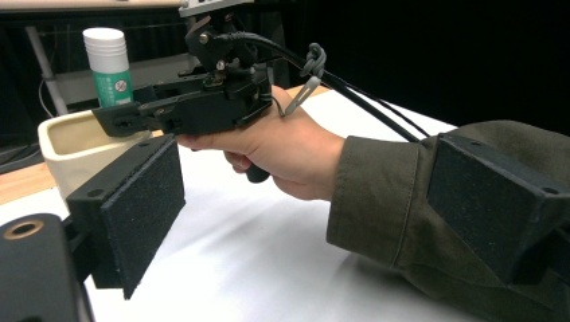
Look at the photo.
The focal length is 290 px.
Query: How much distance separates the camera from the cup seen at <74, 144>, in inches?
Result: 11.2 in
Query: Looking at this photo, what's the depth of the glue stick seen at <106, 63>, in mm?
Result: 217 mm
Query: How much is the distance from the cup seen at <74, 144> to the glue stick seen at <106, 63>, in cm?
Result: 11.5 cm
